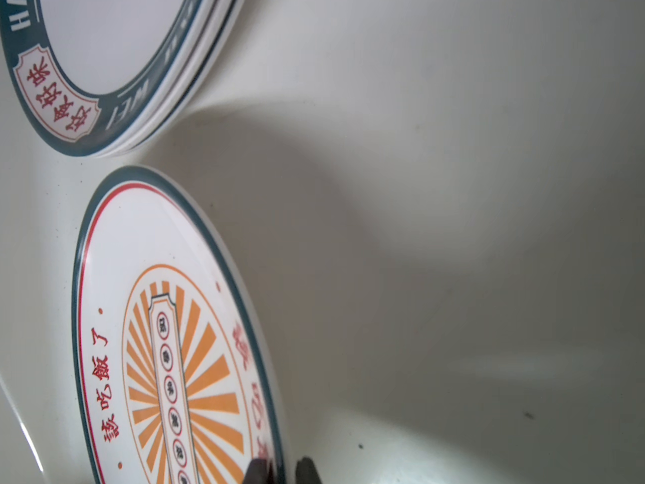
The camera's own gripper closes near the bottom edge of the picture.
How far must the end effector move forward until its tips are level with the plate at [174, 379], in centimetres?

~5.3 centimetres

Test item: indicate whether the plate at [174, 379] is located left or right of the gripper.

left

